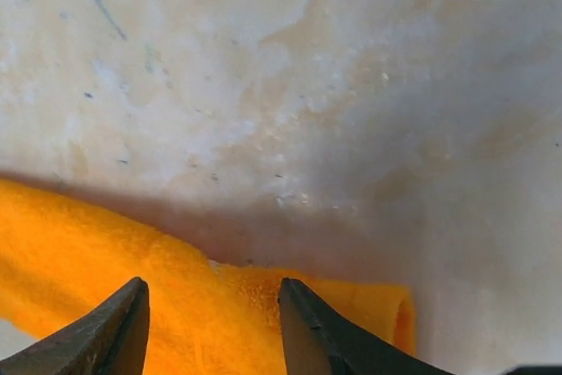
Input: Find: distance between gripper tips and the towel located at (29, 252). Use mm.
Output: 179 mm
